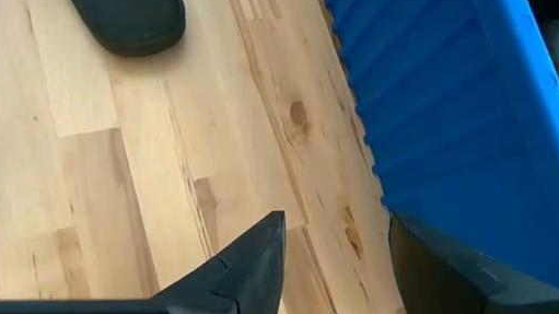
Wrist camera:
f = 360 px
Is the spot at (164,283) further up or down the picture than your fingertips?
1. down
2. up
1. down
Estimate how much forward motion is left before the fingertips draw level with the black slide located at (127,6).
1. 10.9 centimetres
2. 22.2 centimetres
2. 22.2 centimetres
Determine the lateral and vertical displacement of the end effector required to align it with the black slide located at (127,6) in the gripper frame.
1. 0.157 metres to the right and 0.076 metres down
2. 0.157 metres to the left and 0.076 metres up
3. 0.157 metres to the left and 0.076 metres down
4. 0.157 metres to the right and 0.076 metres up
2. 0.157 metres to the left and 0.076 metres up
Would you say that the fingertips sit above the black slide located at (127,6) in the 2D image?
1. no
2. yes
1. no
